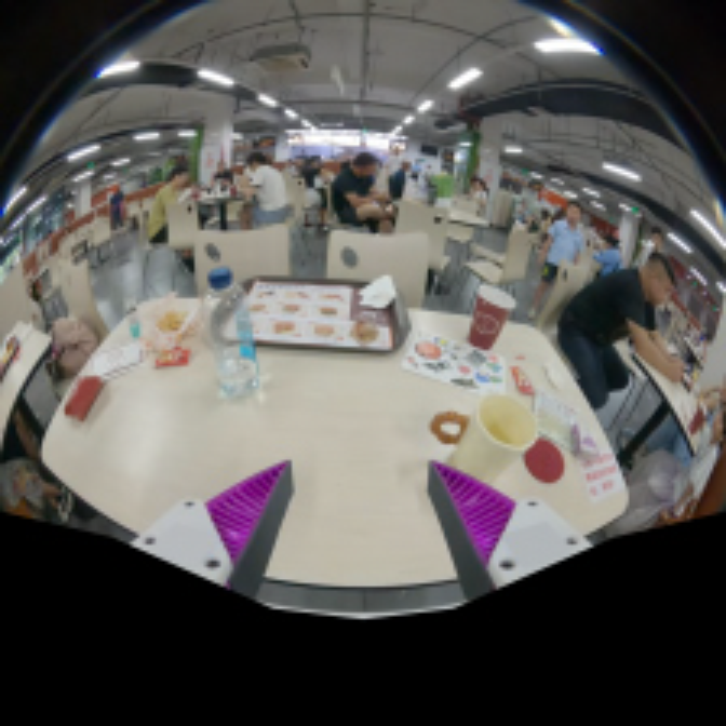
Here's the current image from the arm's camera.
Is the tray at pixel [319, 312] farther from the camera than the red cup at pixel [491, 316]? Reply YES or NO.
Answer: YES.
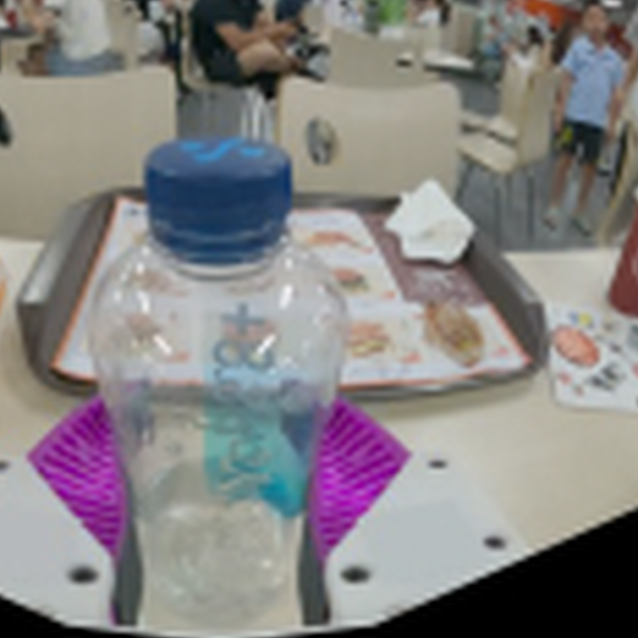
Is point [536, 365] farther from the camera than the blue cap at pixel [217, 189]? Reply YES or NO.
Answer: YES.
